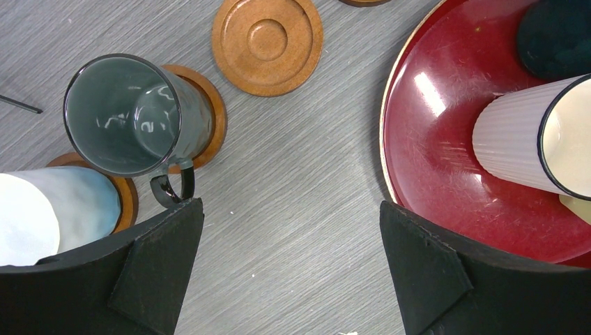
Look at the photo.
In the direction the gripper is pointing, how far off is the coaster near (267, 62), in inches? 7.4 inches ahead.
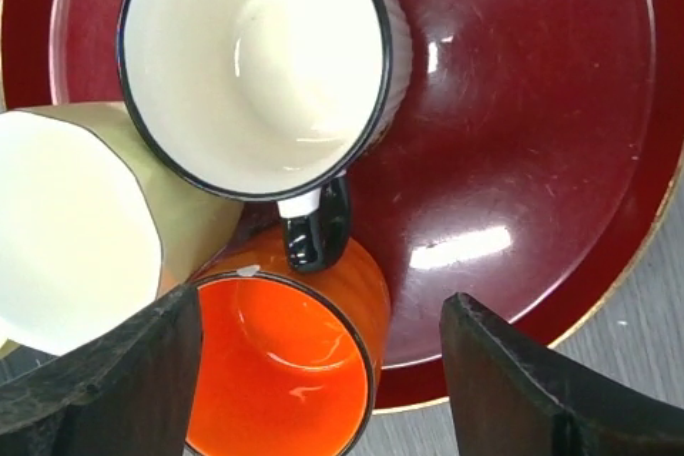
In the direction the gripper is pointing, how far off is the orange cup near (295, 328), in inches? 3.0 inches ahead.
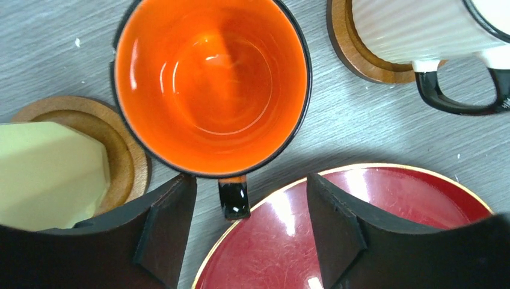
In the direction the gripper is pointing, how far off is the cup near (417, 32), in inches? 2.0 inches ahead.
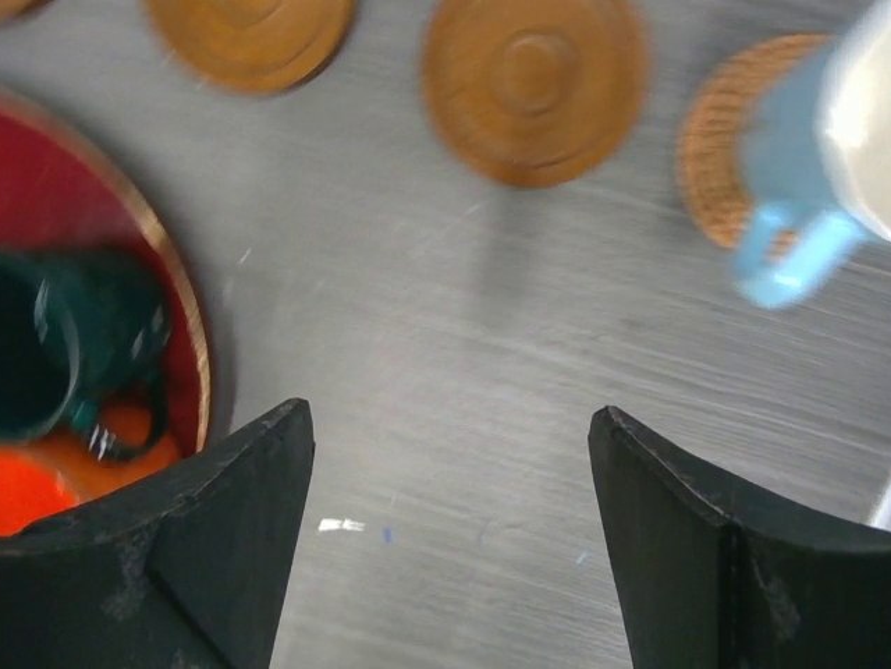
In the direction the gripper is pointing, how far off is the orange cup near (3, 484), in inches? 1.7 inches ahead.
